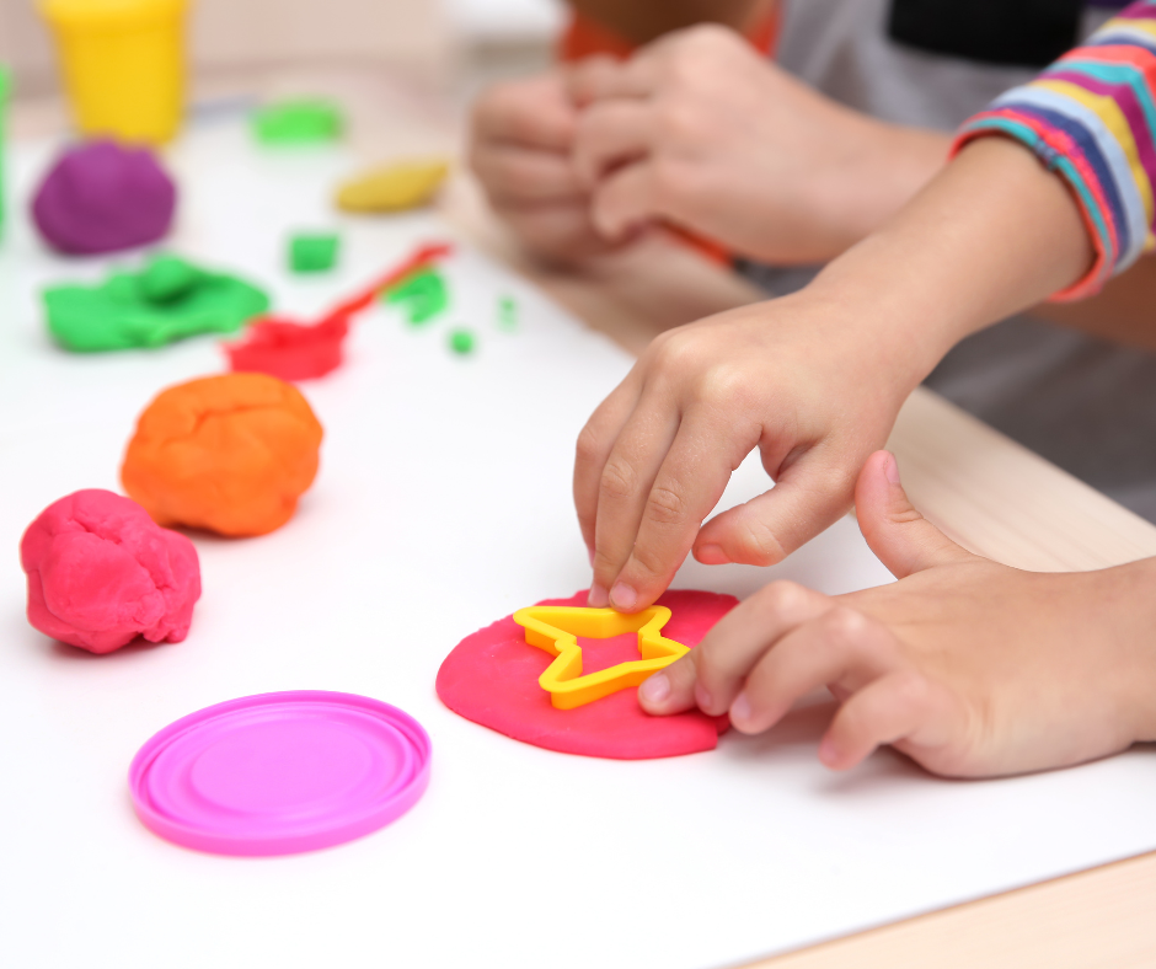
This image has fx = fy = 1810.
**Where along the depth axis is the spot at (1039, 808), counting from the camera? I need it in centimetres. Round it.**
Roughly 37 centimetres.

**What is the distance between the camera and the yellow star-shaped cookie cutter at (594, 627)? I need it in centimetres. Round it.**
The yellow star-shaped cookie cutter at (594, 627) sits about 43 centimetres away.

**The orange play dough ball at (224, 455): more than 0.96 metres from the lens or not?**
No.

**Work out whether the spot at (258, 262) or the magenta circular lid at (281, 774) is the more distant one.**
The spot at (258, 262) is farther.

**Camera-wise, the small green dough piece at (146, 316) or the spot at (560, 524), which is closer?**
Going with the spot at (560, 524).

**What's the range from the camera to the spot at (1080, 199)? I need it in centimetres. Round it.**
Its depth is about 50 centimetres.

